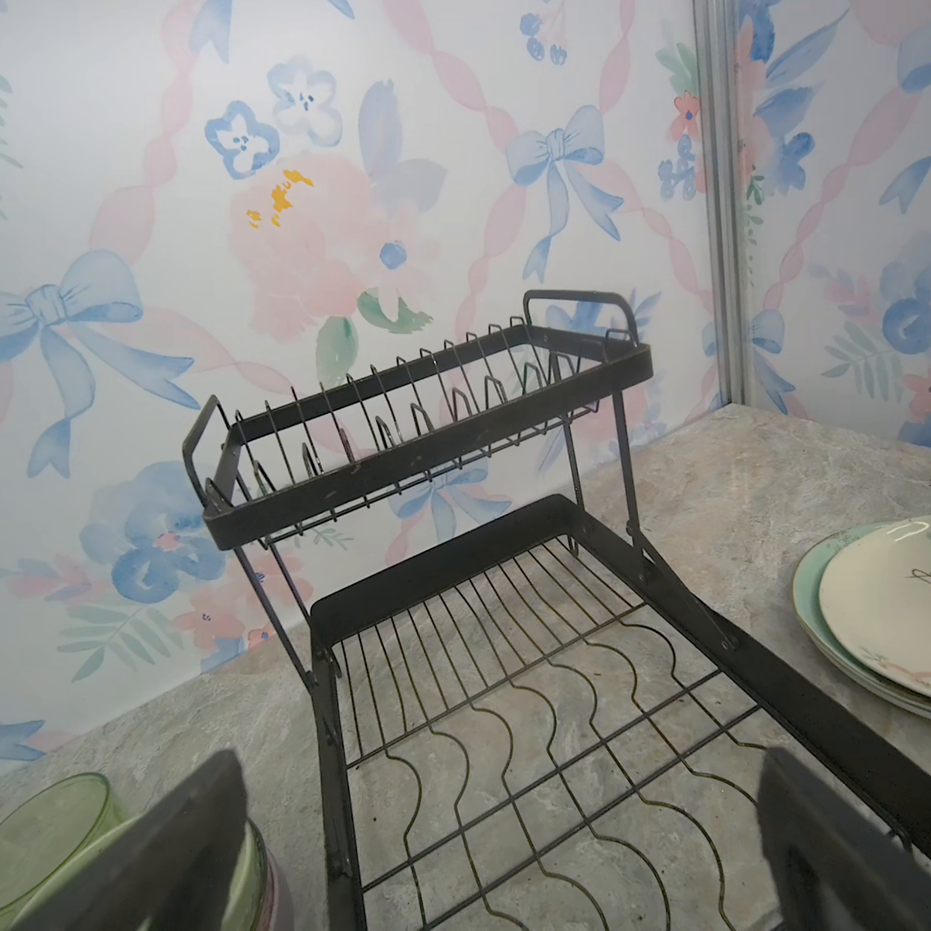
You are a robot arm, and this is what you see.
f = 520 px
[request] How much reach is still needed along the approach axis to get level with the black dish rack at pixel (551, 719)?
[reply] 206 mm
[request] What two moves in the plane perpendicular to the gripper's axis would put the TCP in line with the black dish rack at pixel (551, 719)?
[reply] Right by 40 mm, down by 231 mm
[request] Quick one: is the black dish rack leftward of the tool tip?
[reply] Nope
